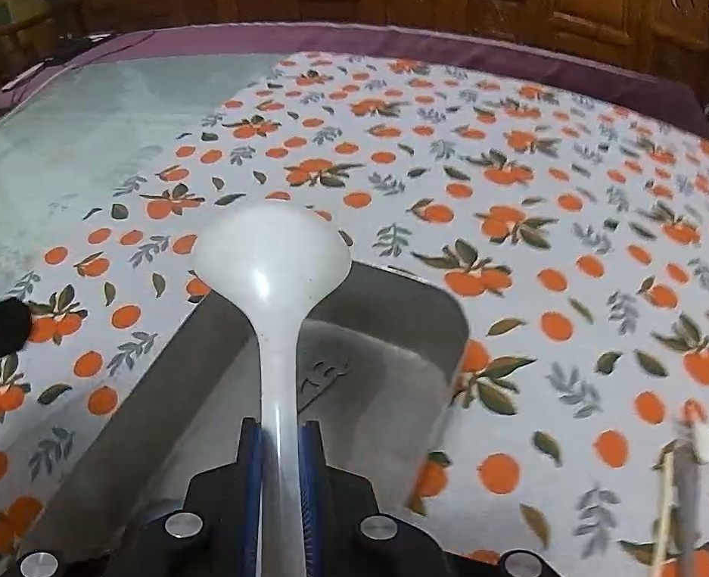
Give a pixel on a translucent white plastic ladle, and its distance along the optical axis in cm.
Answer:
(272,295), 14.6 cm

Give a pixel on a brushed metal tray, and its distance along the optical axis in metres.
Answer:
(374,341), 0.256 metres

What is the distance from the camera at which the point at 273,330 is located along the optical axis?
0.140 meters

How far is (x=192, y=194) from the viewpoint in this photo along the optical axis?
37.5 cm

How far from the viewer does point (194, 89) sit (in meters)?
0.559

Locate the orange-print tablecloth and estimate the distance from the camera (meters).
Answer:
[548, 174], 0.380 meters

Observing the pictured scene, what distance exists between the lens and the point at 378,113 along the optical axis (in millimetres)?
463

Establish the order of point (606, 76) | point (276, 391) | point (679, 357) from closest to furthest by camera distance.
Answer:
point (276, 391)
point (679, 357)
point (606, 76)

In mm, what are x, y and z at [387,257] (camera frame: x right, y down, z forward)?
(22, -21, 310)

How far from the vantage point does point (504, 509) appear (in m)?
0.192

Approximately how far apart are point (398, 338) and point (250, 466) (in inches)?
6.23

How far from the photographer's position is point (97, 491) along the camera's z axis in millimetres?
165

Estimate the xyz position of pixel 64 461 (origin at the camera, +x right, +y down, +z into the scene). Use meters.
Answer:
(-0.157, 0.095, 0.207)

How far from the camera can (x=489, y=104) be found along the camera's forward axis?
18.86 inches

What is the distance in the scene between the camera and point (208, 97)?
1.739ft

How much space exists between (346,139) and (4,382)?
0.354 meters

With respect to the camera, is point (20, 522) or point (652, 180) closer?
point (20, 522)

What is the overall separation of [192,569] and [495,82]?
0.588 metres

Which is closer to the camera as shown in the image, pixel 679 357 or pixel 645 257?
pixel 679 357

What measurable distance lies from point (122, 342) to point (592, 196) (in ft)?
1.245
